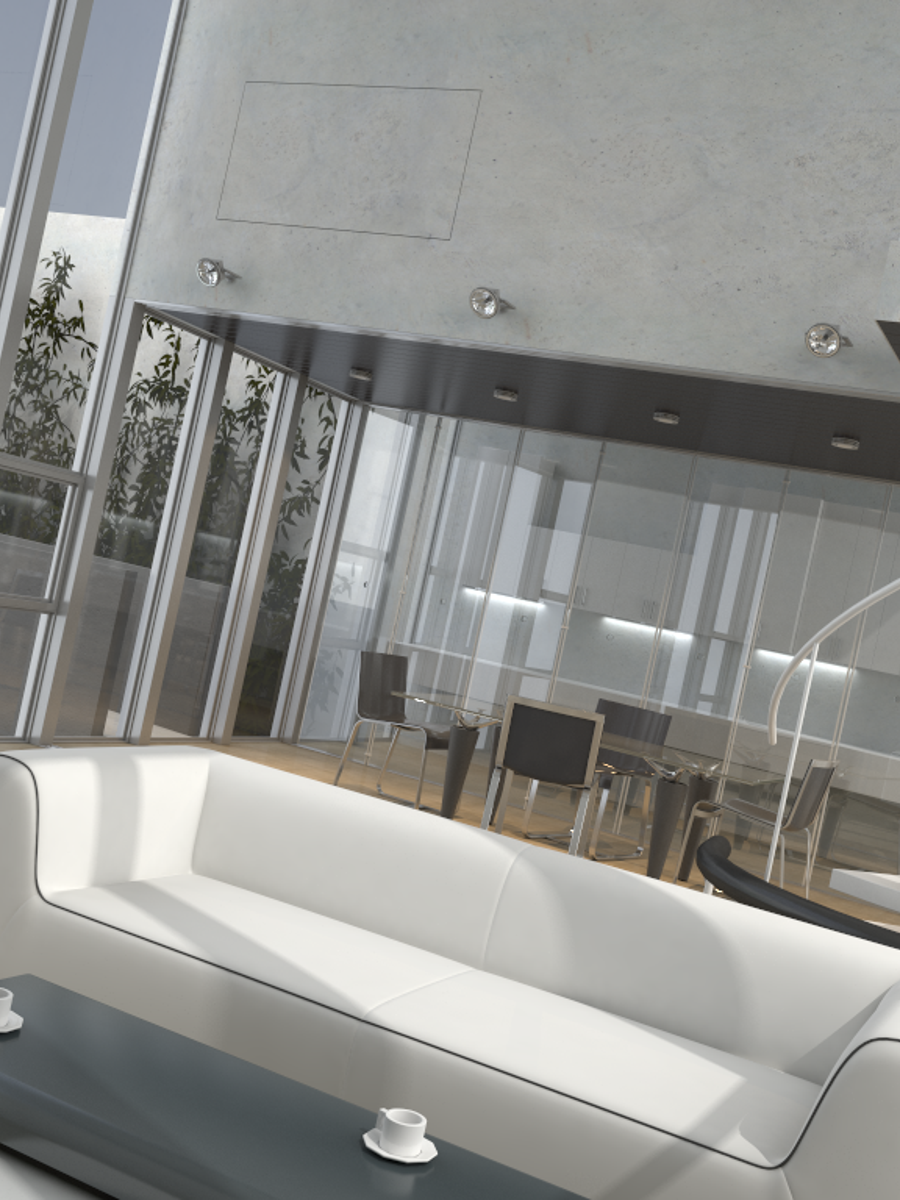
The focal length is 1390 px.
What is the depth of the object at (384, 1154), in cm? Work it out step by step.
Opposite edges: (361, 1142), (437, 1154)
True span ≈ 13.6 cm
Apparent span = √((437 − 361)² + (1154 − 1142)²) = 77 px
Depth = focal length × true span ÷ apparent span = 1390 × 13.6 ÷ 77 = 245.5 cm
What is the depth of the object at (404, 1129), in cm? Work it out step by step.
Opposite edges: (375, 1126), (426, 1126)
True span ≈ 8.9 cm
Apparent span = 426 − 375 = 51 px
Depth = focal length × true span ÷ apparent span = 1390 × 8.9 ÷ 51 = 242.6 cm
